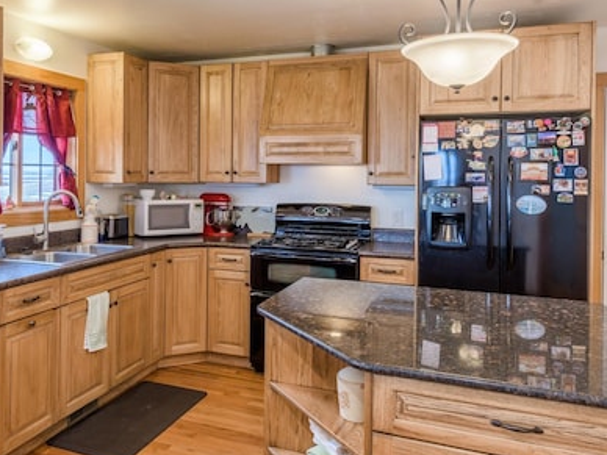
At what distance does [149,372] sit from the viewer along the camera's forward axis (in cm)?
365

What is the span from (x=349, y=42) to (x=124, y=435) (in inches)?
119

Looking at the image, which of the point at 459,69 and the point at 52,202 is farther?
the point at 52,202

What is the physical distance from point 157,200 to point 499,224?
2.58 metres

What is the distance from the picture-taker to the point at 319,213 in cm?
394

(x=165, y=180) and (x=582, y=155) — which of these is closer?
(x=582, y=155)

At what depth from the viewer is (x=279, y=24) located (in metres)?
3.29

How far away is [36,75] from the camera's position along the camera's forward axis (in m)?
3.36

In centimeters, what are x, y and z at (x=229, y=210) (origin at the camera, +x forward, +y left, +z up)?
(412, 61, 15)

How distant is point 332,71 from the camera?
3.59 m

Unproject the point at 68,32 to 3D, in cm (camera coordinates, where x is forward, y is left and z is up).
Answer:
(357, 167, 140)

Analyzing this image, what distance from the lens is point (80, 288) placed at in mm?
2903

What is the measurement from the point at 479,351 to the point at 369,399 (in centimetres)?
35

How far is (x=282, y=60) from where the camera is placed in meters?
3.77

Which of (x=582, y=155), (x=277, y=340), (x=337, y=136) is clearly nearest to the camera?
(x=277, y=340)

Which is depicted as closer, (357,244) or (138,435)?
(138,435)

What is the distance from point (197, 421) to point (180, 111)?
93.1 inches

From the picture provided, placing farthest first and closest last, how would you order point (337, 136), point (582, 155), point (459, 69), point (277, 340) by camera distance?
point (337, 136) → point (582, 155) → point (277, 340) → point (459, 69)

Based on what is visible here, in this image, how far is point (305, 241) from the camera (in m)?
3.70

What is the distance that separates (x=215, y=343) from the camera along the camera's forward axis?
3.79 metres

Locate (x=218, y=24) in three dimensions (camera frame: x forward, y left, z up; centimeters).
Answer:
(332, 57, 138)

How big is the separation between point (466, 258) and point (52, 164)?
3007 millimetres

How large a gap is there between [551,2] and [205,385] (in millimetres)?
3262
